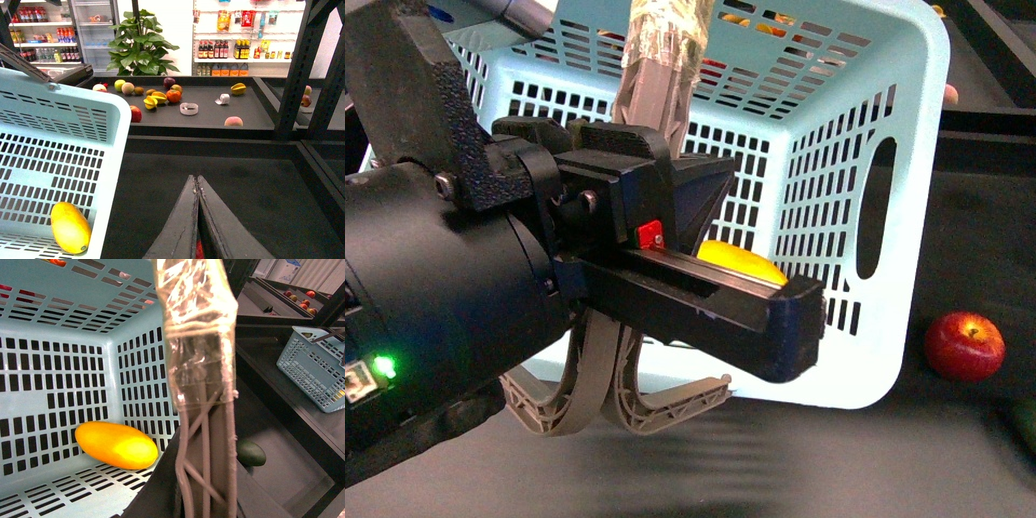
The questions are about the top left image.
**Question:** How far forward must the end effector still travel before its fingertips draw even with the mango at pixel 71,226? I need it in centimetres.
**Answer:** ~15.8 centimetres

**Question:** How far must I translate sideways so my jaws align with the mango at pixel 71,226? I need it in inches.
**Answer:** left by 7.2 inches

